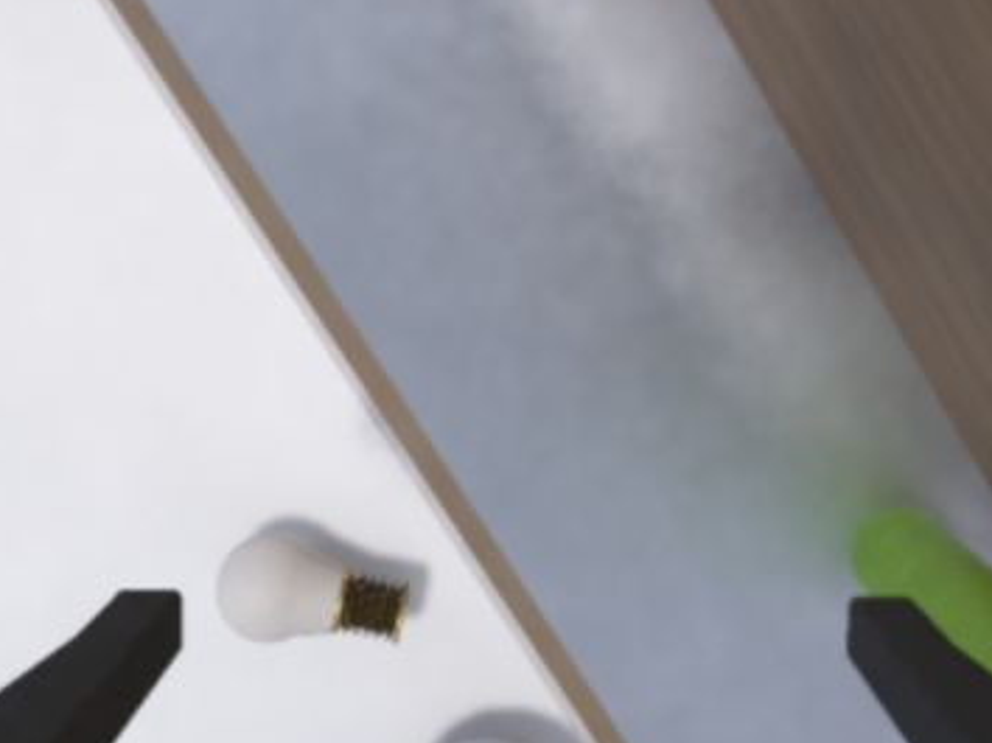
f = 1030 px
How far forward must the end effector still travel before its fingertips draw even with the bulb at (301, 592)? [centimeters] 7.1
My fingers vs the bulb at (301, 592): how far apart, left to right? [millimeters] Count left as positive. 44
